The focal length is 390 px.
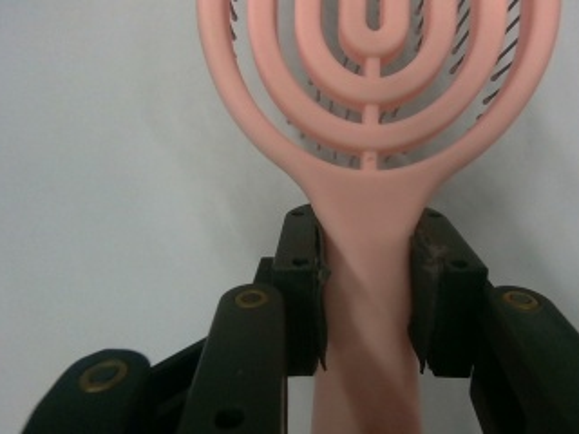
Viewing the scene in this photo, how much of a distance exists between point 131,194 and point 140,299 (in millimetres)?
34

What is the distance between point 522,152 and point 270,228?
0.090 metres

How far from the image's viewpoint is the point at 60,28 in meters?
0.145

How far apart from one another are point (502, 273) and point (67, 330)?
14.0cm

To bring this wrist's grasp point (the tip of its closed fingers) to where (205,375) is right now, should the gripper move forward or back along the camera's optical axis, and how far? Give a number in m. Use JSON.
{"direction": "back", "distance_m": 0.058}

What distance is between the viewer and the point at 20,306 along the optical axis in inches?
5.18

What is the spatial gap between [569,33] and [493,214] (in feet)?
0.245

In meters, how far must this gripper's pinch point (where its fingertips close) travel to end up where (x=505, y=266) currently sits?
0.055

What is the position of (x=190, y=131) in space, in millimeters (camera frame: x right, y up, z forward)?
(-33, 29, 136)

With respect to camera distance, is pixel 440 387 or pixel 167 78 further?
pixel 167 78

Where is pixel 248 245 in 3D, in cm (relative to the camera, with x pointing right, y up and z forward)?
(-1.3, -0.9, 13.0)

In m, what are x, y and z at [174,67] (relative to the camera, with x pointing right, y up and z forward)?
(-0.040, 0.052, 0.140)

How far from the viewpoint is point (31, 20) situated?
5.76 inches

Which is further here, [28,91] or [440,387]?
[28,91]

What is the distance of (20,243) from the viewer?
0.441 feet

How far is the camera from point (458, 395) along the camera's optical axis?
0.114 m

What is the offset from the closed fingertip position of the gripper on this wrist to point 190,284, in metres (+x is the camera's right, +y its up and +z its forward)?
(-0.050, -0.015, 0.018)

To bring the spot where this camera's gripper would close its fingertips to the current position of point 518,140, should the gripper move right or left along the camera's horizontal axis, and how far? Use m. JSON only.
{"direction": "right", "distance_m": 0.061}

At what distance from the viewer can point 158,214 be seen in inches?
5.24

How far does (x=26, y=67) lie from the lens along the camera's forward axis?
0.144 meters

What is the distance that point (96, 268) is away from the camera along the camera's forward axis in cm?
13.2

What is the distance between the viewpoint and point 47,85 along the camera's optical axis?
142 millimetres
